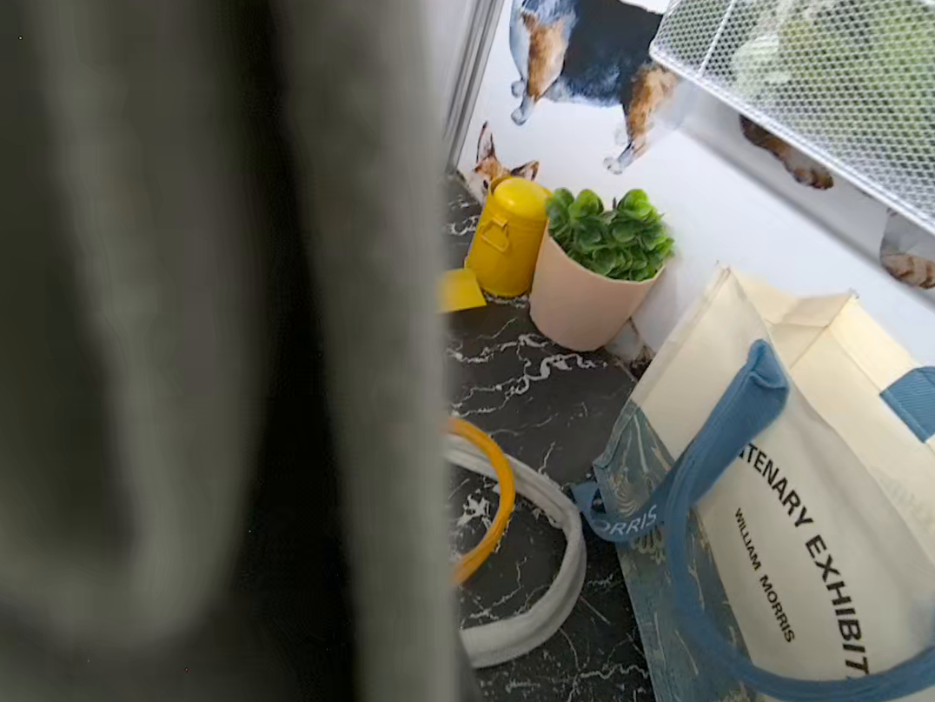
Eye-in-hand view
* **fingertips to the bag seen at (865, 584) (centimetres):** 34.2
